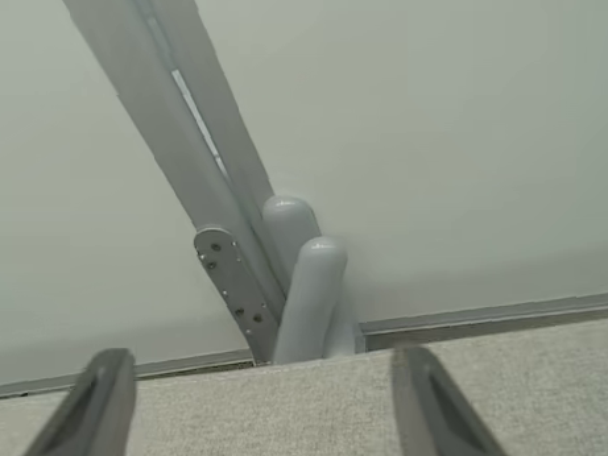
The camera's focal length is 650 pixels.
(1) Tell me the distance from the camera to the grey metal frame post located at (306,291). Use inches. Number only.
Solution: 21.2
(2) What's the range from the camera to the surface at (24,73)? Use inches. Number only.
Solution: 17.3
(3) Does the surface at (294,9) fall at a range of less than 40 inches from the camera? (yes/no)
Solution: Yes.
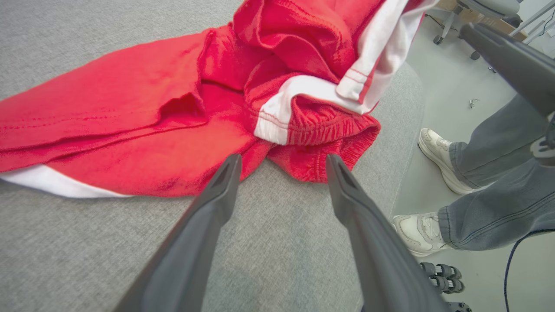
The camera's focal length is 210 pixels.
(4) Tell me the distance from the camera to the garment located at (129,108). Use inches. Number only.
Solution: 5.0
(5) What's the range from the camera to the surface at (351,34)? Use inches. Number only.
Solution: 5.0
(6) Does the surface at (404,72) fall at a range of less than 7 inches from the camera? (yes/no)
Solution: No.
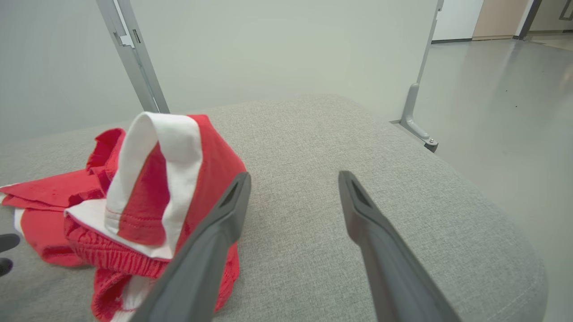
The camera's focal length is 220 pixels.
(7) Tell me the distance from the camera to the garment located at (148,192). Use inches. Number only.
Solution: 5.3
(8) What's the range from the camera to the surface at (472,31)? Use inches. Number only.
Solution: 115.5
(9) Does the surface at (310,79) fall at a range of less than 80 inches from the camera? (yes/no)
Solution: Yes.
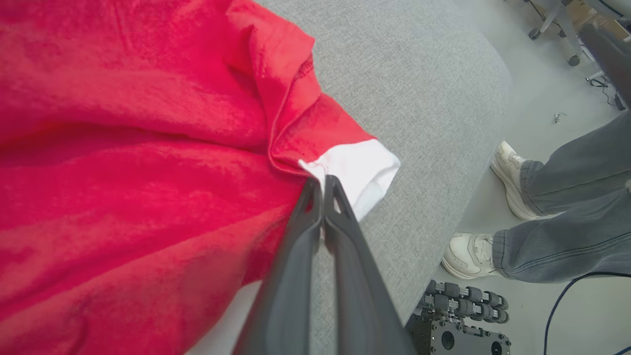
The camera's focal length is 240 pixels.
(10) Tell me the distance from the camera to the white cuff located at (365,173). Use inches. Number only.
Solution: 5.5
(11) What's the range from the camera to the surface at (189,51)? Use inches. Number only.
Solution: 5.3
(12) Does the surface at (353,293) fall at a range of less than 1 inch from the camera? (yes/no)
Solution: No.
